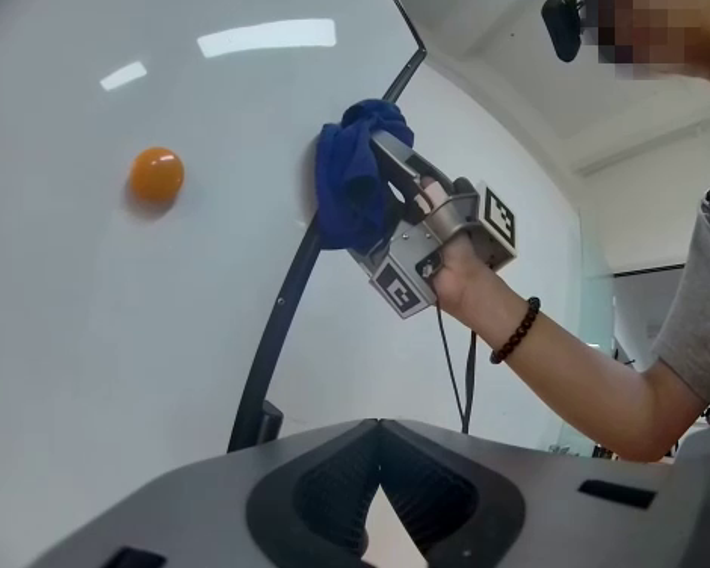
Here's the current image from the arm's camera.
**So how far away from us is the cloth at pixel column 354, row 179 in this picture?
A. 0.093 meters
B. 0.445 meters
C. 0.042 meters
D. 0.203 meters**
D

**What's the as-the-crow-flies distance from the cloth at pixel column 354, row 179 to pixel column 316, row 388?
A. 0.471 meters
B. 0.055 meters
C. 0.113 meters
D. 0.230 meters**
A

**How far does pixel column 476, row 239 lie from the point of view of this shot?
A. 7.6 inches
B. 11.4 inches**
A

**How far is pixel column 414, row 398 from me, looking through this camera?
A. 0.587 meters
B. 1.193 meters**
A

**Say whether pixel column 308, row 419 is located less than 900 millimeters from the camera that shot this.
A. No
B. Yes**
B

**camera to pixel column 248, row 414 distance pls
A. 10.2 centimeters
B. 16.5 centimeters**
B

